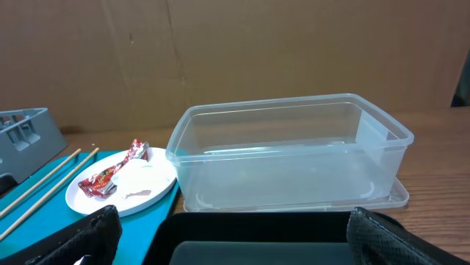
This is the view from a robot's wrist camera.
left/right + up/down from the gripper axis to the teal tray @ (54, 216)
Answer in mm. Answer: Left 280mm and down 202mm.
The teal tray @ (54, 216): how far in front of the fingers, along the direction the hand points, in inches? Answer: 8.2in.
